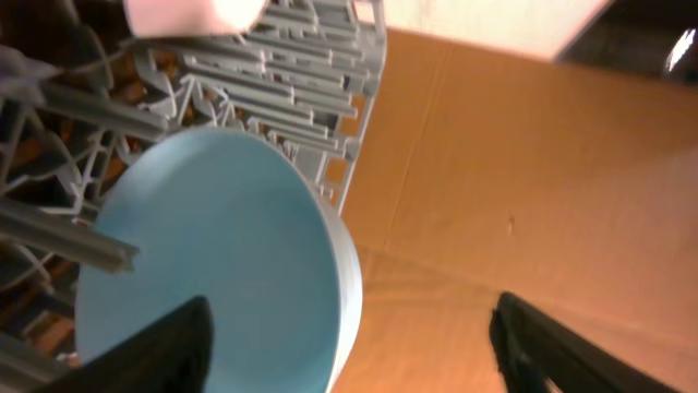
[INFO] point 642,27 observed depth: 563 mm
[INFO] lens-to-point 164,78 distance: 224 mm
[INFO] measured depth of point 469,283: 604 mm
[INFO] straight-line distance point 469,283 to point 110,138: 562 mm
